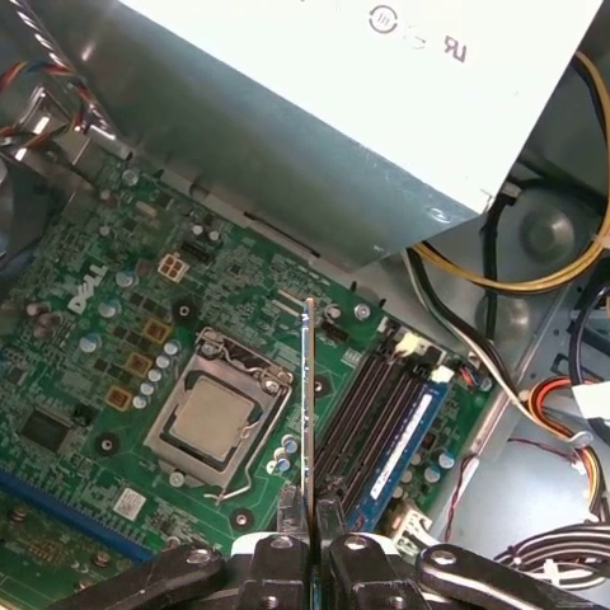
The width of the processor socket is 1.9 in.
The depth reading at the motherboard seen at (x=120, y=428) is 9.7 in.
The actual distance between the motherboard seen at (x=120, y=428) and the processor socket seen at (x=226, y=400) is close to 2.1 in.
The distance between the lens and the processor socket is 9.6 in.
